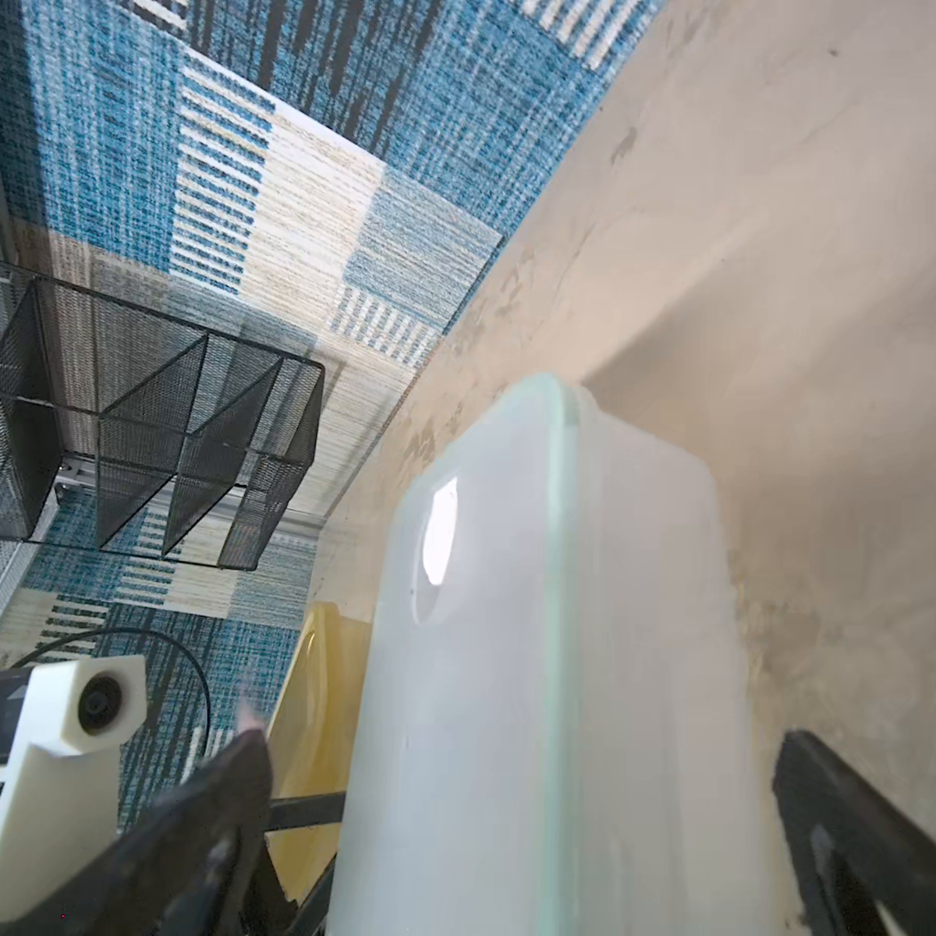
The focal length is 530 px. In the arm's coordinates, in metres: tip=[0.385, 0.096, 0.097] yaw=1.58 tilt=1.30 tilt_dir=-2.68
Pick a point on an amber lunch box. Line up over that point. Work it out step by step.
Amber lunch box: at (314, 711)
Going straight down, the gripper lands at: (813, 786)
Gap right in the picture: about -0.245 m
Gap up in the picture: about 0.044 m
Picture right, in the arm's axes = (cos(yaw), sin(yaw)) = (cos(1.58), sin(1.58)) = (-0.009, 1.000)
Picture up, in the arm's axes = (-sin(yaw), cos(yaw)) = (-1.000, -0.009)
Move = gap right * picture right + gap up * picture up = -0.245 * (-0.009, 1.000) + 0.044 * (-1.000, -0.009) = (-0.042, -0.245) m
Goal = tip + move = (0.385, 0.096) + (-0.042, -0.245) = (0.343, -0.149) m
Length of the move = sqrt((-0.042)^2 + (-0.245)^2) = 0.249 m
Lined up before moving (within 0.02 m)? 0.249 >= 0.02, so no
